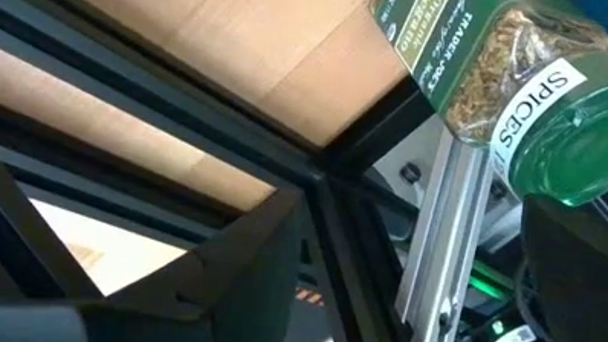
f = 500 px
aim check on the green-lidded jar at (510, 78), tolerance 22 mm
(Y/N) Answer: N
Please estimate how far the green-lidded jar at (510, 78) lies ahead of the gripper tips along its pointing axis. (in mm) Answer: approximately 27 mm
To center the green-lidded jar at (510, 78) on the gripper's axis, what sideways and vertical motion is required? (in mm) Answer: 30 mm to the right, then 24 mm up
